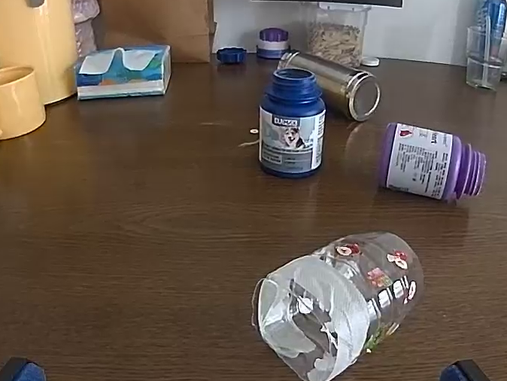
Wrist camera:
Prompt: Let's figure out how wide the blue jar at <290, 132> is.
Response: 6.2 cm.

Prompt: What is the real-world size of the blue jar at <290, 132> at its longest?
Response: 10.5 cm.

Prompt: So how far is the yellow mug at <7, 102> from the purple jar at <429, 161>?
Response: 49.1 cm.

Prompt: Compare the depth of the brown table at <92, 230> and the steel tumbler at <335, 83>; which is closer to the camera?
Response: The brown table.

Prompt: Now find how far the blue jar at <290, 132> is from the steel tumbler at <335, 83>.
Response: 18.0 cm.

